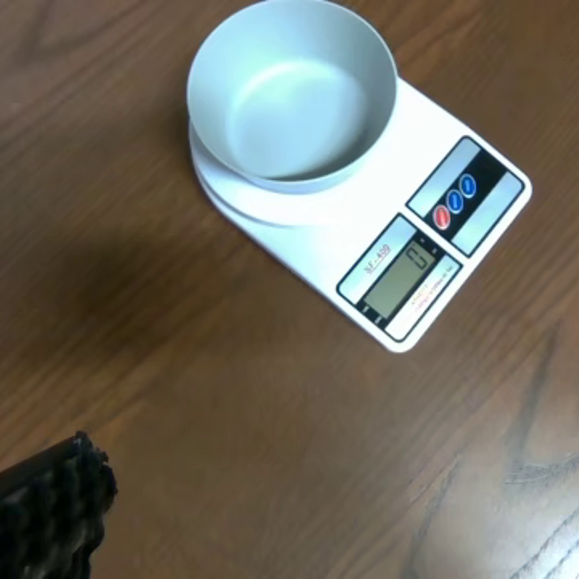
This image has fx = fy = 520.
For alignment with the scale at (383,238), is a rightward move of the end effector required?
yes
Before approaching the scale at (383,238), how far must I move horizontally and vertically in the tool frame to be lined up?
17 millimeters right; 49 millimeters down
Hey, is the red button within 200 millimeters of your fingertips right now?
no
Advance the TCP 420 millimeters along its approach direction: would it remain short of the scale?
no
